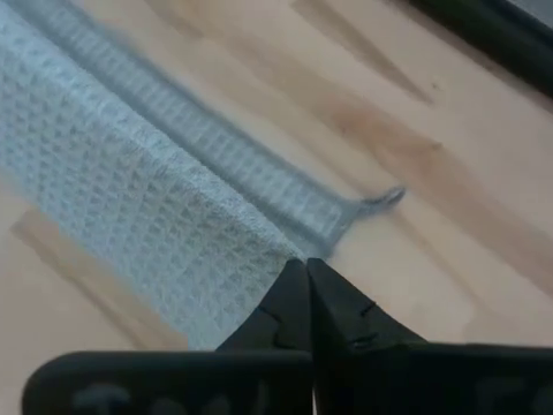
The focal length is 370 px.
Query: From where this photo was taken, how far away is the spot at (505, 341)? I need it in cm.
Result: 18.6 cm
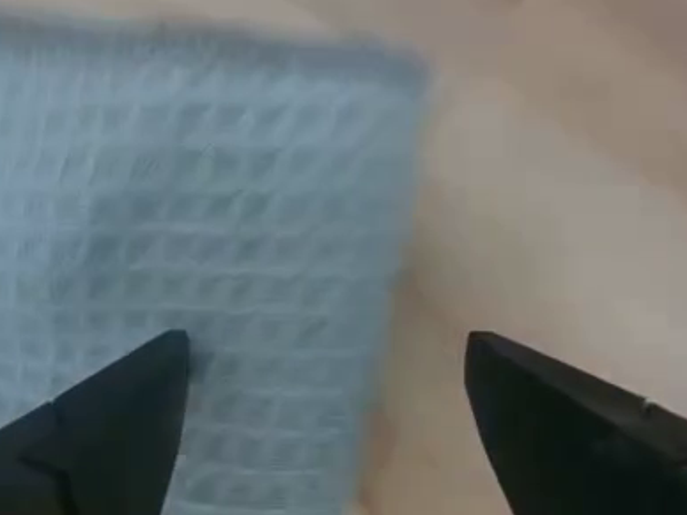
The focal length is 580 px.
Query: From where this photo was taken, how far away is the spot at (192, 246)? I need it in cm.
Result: 13.2 cm
